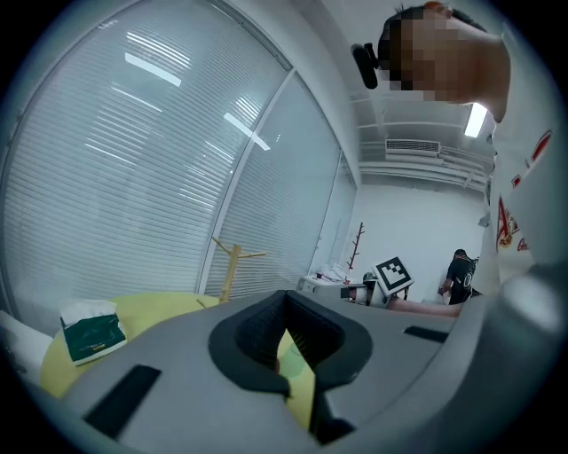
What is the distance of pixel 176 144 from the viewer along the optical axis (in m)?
0.408

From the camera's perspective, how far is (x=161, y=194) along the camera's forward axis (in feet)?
1.371

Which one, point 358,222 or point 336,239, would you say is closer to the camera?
point 336,239

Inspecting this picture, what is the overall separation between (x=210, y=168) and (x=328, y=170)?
3.872ft

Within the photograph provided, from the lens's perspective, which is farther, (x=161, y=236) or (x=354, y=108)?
(x=354, y=108)

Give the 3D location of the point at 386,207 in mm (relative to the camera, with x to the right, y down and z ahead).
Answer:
(1791, -322, 2003)

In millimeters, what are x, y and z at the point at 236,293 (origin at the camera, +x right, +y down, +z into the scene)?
(-299, 426, 762)

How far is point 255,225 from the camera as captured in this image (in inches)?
31.23

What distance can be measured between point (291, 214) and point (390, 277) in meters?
0.856

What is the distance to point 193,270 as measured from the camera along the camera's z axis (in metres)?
0.565

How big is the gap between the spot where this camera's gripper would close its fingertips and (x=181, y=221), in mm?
601

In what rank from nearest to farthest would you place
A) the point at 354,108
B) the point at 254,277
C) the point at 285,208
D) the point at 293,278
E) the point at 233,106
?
the point at 233,106 < the point at 254,277 < the point at 285,208 < the point at 293,278 < the point at 354,108

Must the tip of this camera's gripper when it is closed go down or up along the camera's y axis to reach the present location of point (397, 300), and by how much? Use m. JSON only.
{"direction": "down", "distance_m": 0.081}

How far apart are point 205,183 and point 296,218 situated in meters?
0.715

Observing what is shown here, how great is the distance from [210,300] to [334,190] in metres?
1.555

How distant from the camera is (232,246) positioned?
702mm

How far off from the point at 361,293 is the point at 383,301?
0.135 ft

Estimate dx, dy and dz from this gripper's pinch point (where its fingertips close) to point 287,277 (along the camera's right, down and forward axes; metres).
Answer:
(0.017, 0.402, 1.019)

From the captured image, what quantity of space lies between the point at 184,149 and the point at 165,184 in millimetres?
168

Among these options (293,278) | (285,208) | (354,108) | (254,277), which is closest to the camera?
(254,277)

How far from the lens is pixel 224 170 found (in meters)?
0.601

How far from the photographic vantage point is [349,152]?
1668mm

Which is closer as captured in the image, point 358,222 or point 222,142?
point 222,142

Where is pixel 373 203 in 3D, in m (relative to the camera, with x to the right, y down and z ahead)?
(1.606, -0.397, 2.145)

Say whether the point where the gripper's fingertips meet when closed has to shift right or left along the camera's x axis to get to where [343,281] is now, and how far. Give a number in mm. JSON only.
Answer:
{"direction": "right", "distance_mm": 625}

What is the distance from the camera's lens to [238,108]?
1.817 feet

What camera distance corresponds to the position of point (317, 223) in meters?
1.341
